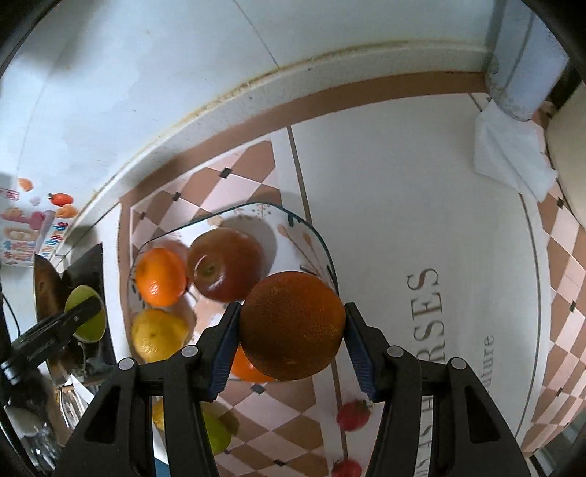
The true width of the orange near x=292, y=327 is 4.8 centimeters.
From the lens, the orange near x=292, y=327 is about 8.8 centimeters away.
